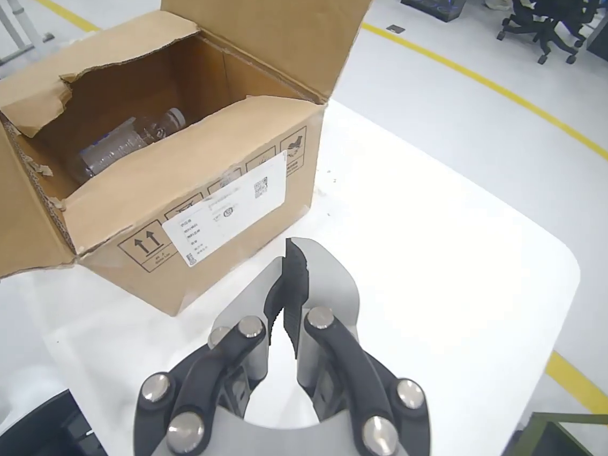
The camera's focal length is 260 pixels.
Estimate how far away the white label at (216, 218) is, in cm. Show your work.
Real size ≈ 12.7 cm
Edges: (175, 246), (285, 172)
Size in the image = √((285 − 175)² + (246 − 172)²) = 133 px
Depth = focal length × real size / size in the image = 260 × 12.7 / 133 = 24.8 cm
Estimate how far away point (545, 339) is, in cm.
29.6
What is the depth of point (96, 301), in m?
0.32
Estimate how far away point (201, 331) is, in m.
0.30
